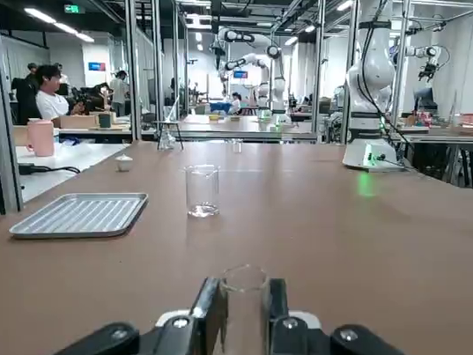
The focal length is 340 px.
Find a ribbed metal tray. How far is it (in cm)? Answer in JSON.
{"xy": [77, 215], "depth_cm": 69.5}
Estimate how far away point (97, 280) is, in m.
0.460
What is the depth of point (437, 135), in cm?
280.1
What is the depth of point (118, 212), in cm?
71.9
